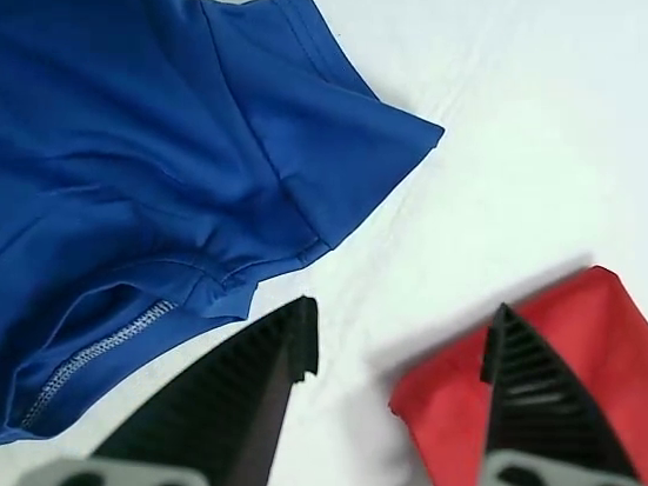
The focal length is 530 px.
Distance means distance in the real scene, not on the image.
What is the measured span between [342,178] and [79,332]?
0.458 feet

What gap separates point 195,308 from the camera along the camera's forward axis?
243mm

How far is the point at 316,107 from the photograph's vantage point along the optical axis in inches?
9.85

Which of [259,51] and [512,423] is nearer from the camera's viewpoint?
[512,423]

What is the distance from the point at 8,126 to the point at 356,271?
0.553 ft

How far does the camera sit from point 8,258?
0.783 feet

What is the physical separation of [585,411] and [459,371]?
0.177m

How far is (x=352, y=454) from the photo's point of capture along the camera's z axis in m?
0.281

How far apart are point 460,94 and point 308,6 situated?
8.8 centimetres

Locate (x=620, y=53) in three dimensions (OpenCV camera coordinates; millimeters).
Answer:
(163, -104, 287)

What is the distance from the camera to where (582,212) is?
0.957ft

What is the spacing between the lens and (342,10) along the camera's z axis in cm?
25.7

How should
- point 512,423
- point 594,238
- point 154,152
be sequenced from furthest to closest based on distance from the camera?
point 594,238 → point 154,152 → point 512,423

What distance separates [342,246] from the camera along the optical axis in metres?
0.269

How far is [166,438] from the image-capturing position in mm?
88

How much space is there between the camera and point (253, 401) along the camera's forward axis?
0.099 m

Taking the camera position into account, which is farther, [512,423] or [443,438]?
[443,438]

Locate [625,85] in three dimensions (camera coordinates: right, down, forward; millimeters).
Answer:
(167, -88, 289)

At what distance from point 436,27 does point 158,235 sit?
0.561 feet

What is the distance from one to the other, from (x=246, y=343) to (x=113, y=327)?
15.0 cm

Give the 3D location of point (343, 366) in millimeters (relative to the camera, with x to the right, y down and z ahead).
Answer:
(10, 64, 275)

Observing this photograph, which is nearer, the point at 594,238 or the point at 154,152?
the point at 154,152

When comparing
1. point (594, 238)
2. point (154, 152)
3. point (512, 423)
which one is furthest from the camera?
point (594, 238)
